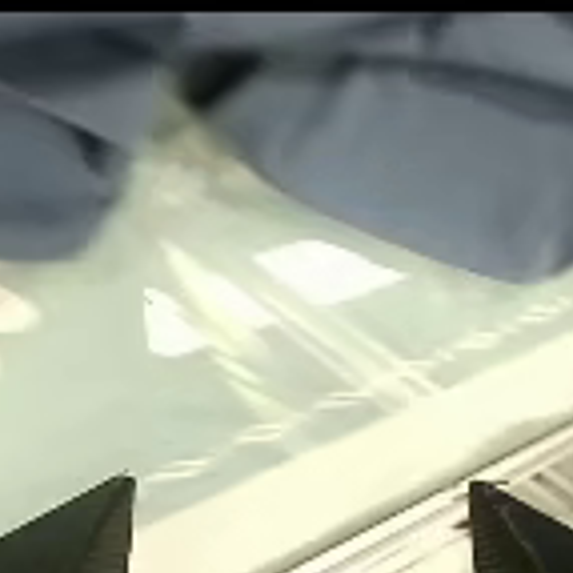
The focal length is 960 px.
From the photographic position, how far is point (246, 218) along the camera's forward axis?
30.8 centimetres

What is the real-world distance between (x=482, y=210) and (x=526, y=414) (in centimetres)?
12.0

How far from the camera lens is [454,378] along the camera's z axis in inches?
15.69

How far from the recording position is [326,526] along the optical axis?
390mm

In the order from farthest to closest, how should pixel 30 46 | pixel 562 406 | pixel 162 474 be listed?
pixel 562 406 → pixel 162 474 → pixel 30 46

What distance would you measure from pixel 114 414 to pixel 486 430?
0.190 m

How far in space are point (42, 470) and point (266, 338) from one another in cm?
8.6

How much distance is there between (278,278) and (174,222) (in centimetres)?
4.7

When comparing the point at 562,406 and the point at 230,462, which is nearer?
the point at 230,462

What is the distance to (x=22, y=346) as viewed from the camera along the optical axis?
280mm

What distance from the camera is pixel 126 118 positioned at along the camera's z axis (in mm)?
272

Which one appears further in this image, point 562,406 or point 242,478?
point 562,406

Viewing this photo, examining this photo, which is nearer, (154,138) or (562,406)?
(154,138)

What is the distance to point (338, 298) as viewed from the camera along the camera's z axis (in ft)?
1.127

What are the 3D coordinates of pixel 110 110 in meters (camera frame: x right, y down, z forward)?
(-0.048, -0.048, 0.269)

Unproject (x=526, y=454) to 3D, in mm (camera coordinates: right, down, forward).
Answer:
(113, 79, 445)

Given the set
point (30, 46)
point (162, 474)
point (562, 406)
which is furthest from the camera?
point (562, 406)

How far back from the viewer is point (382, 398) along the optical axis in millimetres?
378

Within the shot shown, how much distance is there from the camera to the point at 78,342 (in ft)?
0.951

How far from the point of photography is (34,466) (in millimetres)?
298

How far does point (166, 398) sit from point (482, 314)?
0.470 ft

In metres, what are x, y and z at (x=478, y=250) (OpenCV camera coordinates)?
(0.074, -0.014, 0.373)

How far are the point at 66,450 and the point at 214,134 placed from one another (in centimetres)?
10.9
